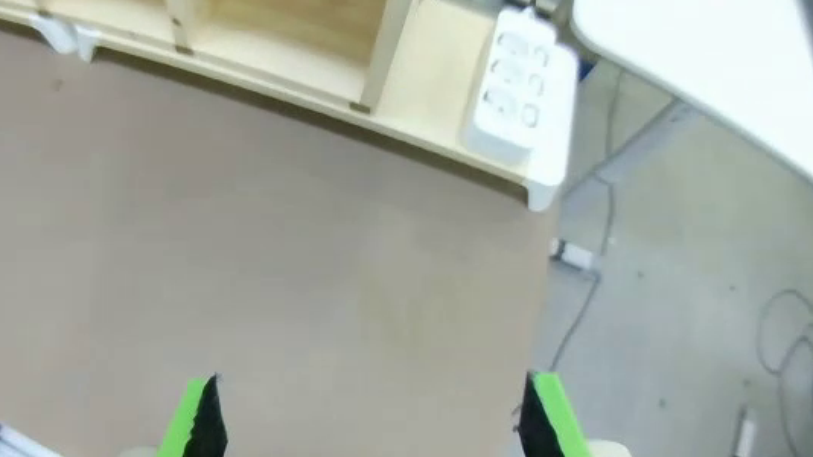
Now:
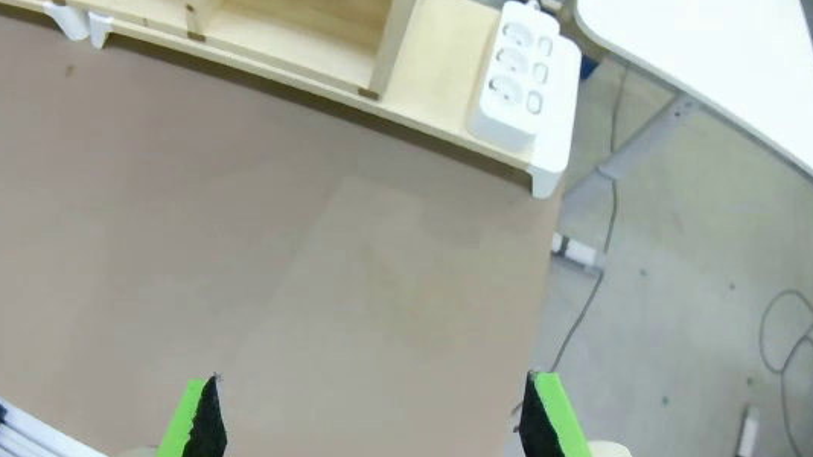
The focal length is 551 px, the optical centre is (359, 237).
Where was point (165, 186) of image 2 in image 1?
[154, 204]
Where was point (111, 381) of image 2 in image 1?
[103, 402]
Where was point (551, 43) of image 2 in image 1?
[547, 53]
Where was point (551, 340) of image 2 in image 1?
[548, 344]
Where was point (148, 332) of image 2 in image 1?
[139, 353]
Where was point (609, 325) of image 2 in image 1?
[606, 328]
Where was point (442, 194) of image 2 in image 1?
[436, 209]
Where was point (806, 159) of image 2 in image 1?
[804, 164]
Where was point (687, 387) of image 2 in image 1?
[684, 389]
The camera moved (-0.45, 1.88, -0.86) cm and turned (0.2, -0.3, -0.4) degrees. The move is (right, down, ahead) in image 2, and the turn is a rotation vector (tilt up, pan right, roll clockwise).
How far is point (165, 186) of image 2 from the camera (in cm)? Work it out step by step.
Match in image 1: (154, 204)
Lens distortion: too large to triangulate
Depth by eye ≈ 53.9 cm
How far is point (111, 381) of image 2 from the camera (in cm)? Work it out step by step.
Match in image 1: (103, 402)
Lens distortion: too large to triangulate
Depth by eye ≈ 46.8 cm
